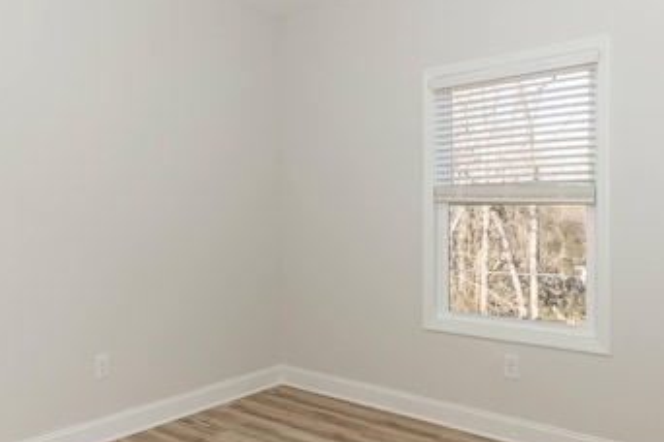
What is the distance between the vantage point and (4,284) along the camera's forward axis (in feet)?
8.89

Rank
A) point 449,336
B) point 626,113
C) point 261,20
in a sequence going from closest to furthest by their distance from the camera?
point 626,113, point 449,336, point 261,20

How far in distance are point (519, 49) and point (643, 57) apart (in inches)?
23.6

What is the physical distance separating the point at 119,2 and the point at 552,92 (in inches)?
96.8

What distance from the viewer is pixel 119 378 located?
3.24 meters

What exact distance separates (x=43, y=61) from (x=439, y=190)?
92.5 inches

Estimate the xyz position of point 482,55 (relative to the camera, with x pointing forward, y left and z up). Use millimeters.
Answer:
(3439, -840, 947)

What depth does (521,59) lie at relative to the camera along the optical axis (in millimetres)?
3298

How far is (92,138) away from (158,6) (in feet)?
3.14

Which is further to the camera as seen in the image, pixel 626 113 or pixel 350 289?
pixel 350 289

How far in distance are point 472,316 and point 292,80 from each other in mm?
2099

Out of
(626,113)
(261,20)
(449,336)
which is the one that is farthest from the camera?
(261,20)

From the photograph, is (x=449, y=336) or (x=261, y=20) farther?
(x=261, y=20)

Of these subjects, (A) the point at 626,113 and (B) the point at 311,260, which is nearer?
(A) the point at 626,113

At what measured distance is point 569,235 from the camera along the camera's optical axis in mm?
3281

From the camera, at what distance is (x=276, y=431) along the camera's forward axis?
339 centimetres

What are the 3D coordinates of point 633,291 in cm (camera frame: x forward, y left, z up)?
(301, -145, -35)

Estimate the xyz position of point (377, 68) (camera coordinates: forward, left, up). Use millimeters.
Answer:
(3864, -281, 995)

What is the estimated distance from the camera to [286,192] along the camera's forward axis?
4.35 metres

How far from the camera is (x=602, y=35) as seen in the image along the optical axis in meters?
3.07

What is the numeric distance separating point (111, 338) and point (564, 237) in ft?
8.41

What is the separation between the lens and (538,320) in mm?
3379

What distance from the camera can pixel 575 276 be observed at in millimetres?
3268
